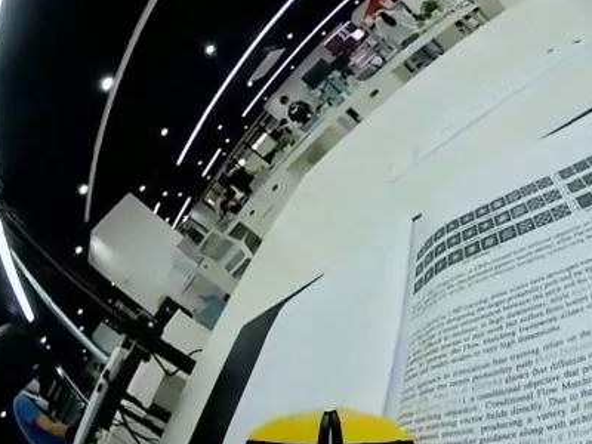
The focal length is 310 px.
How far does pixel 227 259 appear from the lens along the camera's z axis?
3.335 m

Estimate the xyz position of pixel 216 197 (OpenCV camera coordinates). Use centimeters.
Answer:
(-142.2, -46.6, 552.6)

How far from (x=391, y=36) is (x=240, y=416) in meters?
4.598

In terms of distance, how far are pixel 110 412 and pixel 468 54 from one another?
90.4cm

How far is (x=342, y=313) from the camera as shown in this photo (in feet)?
0.701

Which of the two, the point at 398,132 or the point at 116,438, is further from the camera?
the point at 116,438

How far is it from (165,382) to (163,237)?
329.9 centimetres

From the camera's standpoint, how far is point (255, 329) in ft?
1.207

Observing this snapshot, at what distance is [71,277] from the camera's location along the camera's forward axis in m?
0.502

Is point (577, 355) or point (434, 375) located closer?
point (577, 355)

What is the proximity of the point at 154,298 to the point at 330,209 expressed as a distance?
176.93 inches

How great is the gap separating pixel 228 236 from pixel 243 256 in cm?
27.0

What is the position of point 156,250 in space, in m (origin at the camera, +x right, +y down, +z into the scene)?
(-2.096, 0.362, 4.350)

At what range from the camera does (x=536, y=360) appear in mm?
72

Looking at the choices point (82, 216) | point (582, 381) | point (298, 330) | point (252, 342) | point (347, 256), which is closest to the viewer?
point (582, 381)

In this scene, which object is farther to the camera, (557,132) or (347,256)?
(347,256)

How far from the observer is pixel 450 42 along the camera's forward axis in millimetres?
3679

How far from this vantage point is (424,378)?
109mm

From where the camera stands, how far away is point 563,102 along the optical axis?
0.159 meters

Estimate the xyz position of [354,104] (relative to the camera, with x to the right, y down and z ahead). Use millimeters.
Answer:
(404, -871, 2150)

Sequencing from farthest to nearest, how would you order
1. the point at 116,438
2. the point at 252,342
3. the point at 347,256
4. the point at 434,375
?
the point at 116,438 → the point at 252,342 → the point at 347,256 → the point at 434,375

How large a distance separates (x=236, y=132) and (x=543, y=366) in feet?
20.065

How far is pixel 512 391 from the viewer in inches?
2.83
